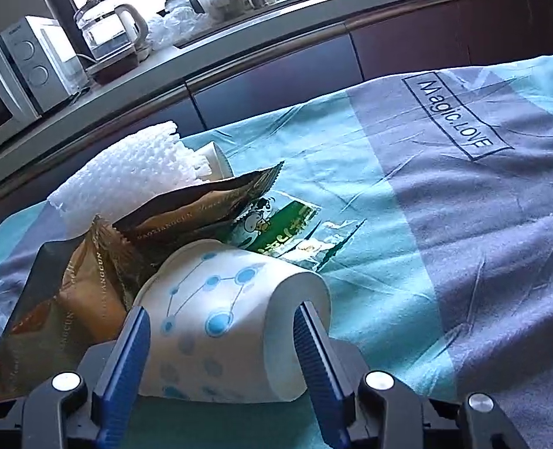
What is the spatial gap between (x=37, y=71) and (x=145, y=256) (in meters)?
0.76

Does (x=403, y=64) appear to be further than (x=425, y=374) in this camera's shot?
Yes

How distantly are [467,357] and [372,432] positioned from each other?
0.268ft

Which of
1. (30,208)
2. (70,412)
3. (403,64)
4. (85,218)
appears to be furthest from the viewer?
(403,64)

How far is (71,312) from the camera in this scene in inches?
5.15

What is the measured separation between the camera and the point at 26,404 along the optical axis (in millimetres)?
58

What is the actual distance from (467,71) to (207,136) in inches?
11.81

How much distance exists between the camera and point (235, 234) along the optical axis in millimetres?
203

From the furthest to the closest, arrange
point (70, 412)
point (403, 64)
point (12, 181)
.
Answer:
1. point (403, 64)
2. point (12, 181)
3. point (70, 412)

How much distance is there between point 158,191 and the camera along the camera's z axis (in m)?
0.20

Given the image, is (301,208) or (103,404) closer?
(103,404)

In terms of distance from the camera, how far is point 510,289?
0.465 ft

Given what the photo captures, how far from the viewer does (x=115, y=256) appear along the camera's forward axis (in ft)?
0.52

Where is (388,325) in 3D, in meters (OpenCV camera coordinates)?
(0.051, 0.045, 0.153)

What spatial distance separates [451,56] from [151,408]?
0.90 metres

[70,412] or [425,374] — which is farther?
[425,374]

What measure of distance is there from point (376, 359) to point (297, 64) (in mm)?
608

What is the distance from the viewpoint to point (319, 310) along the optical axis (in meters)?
0.15

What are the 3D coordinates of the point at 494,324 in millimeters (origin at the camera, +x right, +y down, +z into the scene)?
(97, 43, 133)

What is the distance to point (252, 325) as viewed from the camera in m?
0.12

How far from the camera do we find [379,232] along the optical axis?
0.20m

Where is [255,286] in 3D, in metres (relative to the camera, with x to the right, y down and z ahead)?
(-0.008, 0.023, 0.131)

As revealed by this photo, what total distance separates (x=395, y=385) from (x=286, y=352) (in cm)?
5.6
